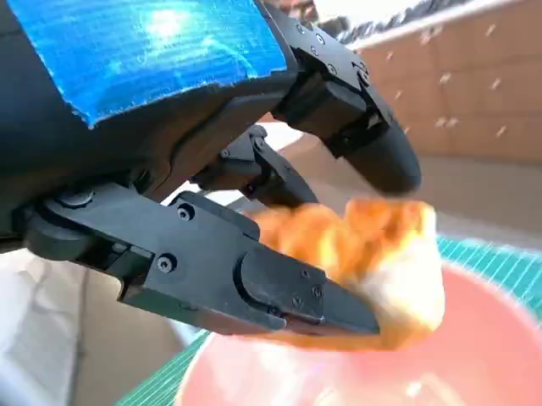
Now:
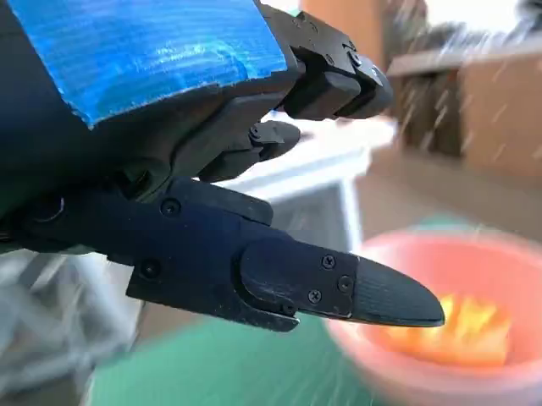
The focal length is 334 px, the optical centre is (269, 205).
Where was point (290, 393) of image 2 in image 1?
out of view
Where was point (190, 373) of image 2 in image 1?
out of view
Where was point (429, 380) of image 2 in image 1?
out of view
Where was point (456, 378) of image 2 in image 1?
out of view
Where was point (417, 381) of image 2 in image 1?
out of view
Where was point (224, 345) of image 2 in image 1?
out of view
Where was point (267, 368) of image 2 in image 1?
out of view
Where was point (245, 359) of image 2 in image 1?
out of view
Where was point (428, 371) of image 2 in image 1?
out of view
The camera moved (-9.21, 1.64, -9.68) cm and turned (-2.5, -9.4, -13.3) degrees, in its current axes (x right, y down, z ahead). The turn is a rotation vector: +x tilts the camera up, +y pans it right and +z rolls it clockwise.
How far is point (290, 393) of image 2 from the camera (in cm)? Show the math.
Same point in image 1: out of view, so can't triangulate
Depth by eye ≈ 32.4 cm
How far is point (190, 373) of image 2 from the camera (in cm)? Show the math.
Same point in image 1: out of view, so can't triangulate
Depth by eye ≈ 37.2 cm
